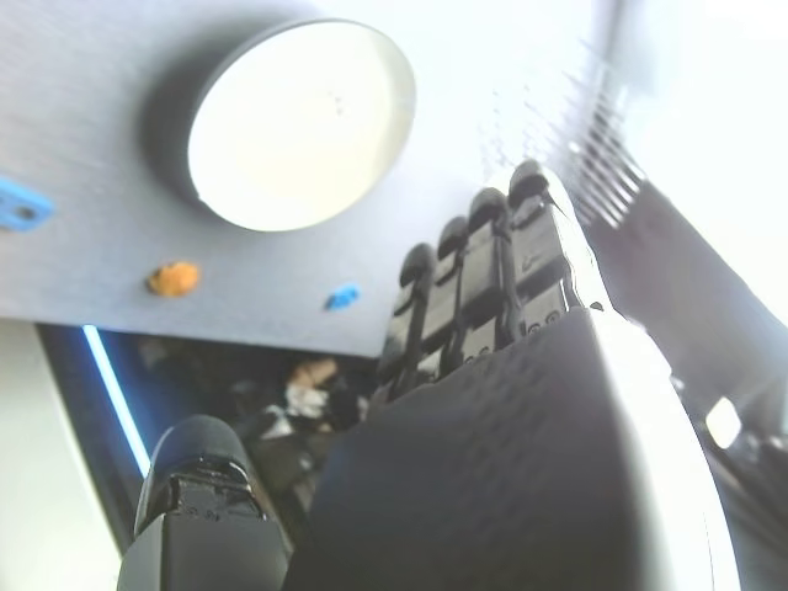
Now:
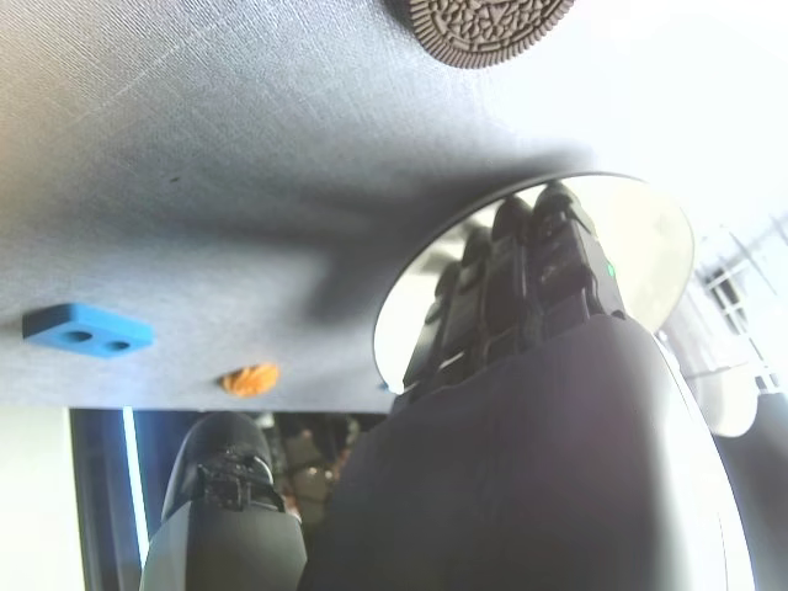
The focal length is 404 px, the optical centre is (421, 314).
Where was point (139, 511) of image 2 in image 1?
[143, 462]
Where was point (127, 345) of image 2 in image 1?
[32, 215]
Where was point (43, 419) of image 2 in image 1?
[33, 402]
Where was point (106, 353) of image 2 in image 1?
[21, 224]
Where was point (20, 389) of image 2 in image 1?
out of view
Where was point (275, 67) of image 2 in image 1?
out of view
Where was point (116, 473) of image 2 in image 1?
[112, 435]
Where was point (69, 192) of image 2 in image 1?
out of view
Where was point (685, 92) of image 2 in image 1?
out of view
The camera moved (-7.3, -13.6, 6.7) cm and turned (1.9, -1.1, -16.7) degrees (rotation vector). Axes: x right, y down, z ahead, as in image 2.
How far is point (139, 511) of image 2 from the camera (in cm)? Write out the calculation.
Same point in image 1: (143, 462)
Lens distortion: small
Without the rotation = (143, 462) rotated by (-1.9, 1.1, 16.7) degrees = (119, 390)
Parallax in y = 390 - 511 = -121 px
Pixels from centre = 390 - 314 = 76 px
Depth = (focal length * move down - pixels from centre * move ahead) / parallax = (404 * (-13.6) - 76 * 6.7) / (-121) = (-5494.4 - 509.2) / (-121) = -6003.6 / (-121) = 49.6 cm
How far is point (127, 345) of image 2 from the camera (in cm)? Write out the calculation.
Same point in image 1: (32, 215)
Lens distortion: small
Without the rotation = (32, 215) rotated by (-1.9, 1.1, 16.7) degrees = (92, 127)
Parallax in y = 127 - 345 = -218 px
Pixels from centre = 127 - 314 = -187 px
Depth = (focal length * move down - pixels from centre * move ahead) / parallax = (404 * (-13.6) - (-187) * 6.7) / (-218) = (-5494.4 - (-1252.9)) / (-218) = -4241.5 / (-218) = 19.5 cm
